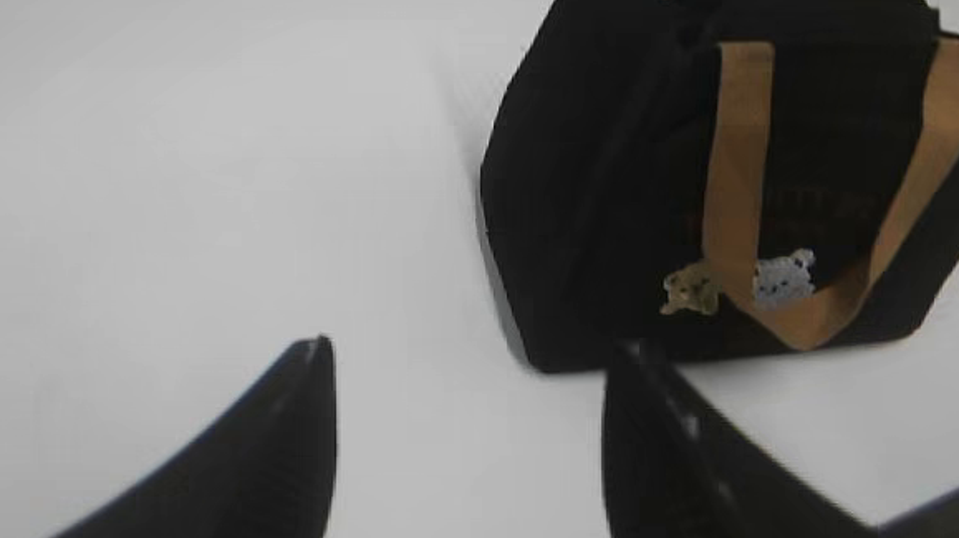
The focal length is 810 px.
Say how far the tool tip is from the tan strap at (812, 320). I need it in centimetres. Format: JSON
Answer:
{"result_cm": 34.1}
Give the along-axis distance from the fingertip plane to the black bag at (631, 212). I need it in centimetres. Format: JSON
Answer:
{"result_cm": 24.4}
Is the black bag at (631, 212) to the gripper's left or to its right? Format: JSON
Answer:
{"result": "right"}
